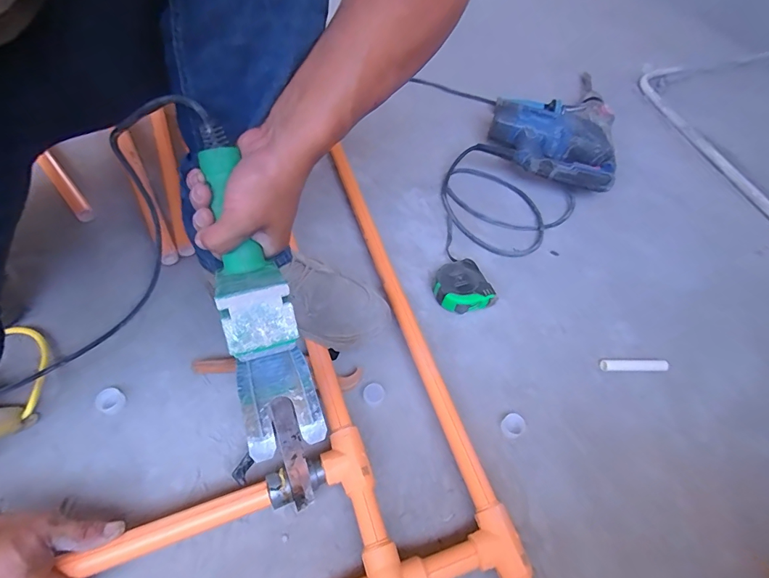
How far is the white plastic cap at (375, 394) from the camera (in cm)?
53.1
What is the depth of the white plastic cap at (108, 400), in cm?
50.2
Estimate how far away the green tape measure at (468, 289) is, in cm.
64.0
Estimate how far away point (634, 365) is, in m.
0.586
